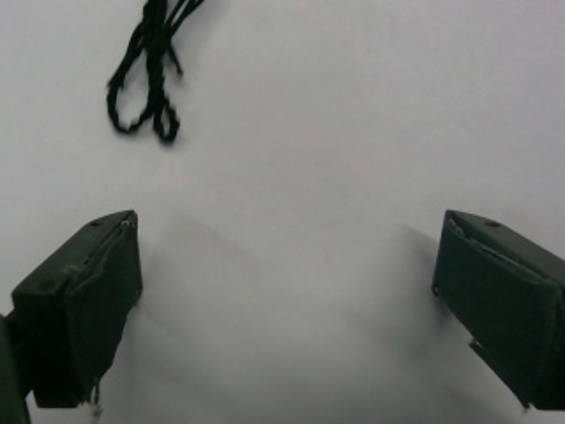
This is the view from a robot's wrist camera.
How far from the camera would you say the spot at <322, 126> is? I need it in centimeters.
12.2
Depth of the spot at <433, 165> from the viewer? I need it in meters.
0.120
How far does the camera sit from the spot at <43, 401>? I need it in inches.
2.4
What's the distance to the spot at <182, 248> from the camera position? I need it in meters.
0.110
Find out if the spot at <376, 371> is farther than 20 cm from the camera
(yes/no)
no
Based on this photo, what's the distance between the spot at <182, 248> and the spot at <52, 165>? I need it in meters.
0.049
